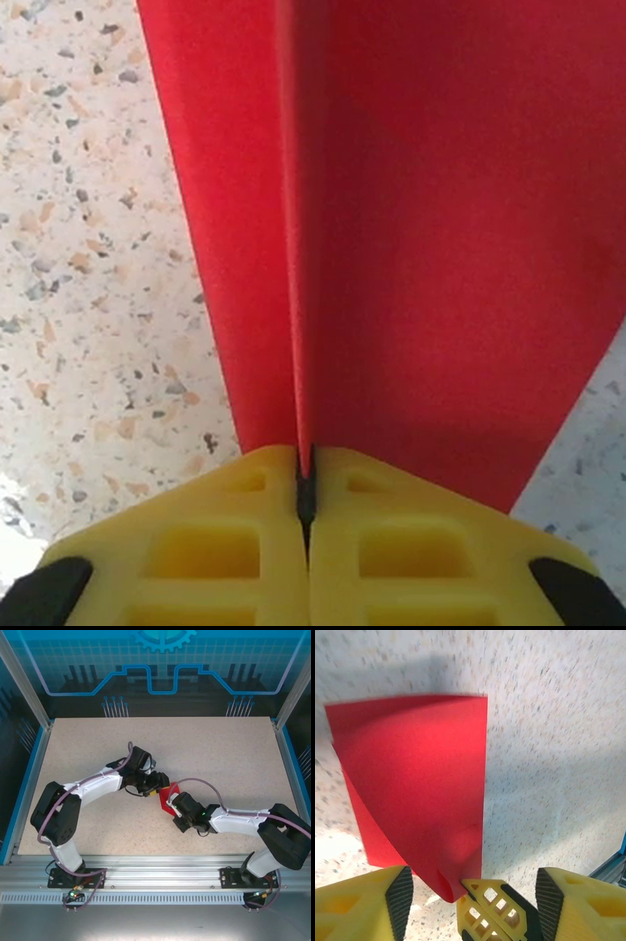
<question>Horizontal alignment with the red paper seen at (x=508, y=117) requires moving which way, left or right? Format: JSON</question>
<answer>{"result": "right"}</answer>
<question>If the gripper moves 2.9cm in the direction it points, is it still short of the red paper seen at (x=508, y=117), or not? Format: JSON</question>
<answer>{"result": true}</answer>
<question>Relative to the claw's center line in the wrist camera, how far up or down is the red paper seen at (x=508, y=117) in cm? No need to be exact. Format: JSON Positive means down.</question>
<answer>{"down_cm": -4}</answer>
